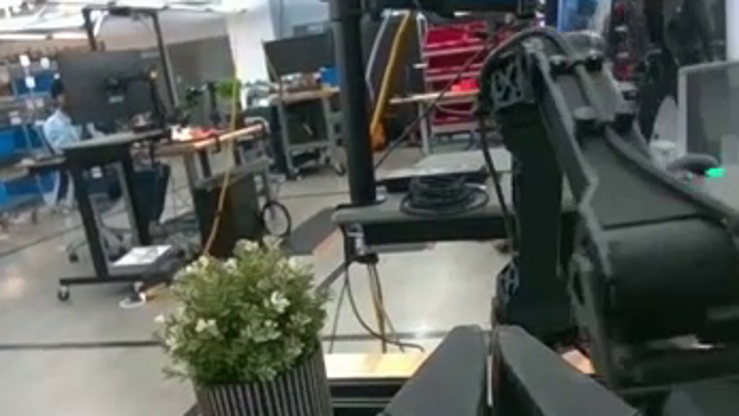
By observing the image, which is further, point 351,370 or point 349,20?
point 349,20

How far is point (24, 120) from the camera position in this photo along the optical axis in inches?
226.33

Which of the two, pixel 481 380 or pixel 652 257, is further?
pixel 652 257

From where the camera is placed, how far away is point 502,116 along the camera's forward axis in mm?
532

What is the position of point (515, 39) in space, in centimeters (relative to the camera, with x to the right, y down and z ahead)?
(10.4, -11.9, 48.8)

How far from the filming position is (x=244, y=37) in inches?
223.04

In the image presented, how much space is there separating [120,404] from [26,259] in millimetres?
3078

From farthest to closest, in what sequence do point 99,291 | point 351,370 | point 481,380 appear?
point 99,291
point 351,370
point 481,380

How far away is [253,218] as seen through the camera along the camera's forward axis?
4.966 metres

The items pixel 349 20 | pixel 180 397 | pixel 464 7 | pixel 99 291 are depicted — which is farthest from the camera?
pixel 99 291

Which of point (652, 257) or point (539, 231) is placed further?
point (539, 231)

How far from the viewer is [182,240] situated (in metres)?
5.016

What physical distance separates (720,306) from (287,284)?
0.449 meters

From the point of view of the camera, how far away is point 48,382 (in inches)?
127.33

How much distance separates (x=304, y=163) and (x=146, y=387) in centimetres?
318.5

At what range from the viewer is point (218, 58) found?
18.747ft

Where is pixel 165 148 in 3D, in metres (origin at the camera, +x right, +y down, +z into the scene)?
(-1.413, -0.414, 4.984)

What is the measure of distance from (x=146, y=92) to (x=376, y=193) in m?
3.905

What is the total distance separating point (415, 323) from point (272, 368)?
108.37 inches

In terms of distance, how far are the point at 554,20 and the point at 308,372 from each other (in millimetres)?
597

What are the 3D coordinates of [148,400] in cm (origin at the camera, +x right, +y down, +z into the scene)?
(-91.3, 80.1, 292.2)

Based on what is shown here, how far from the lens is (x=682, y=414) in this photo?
0.885ft

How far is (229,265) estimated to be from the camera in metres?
0.698
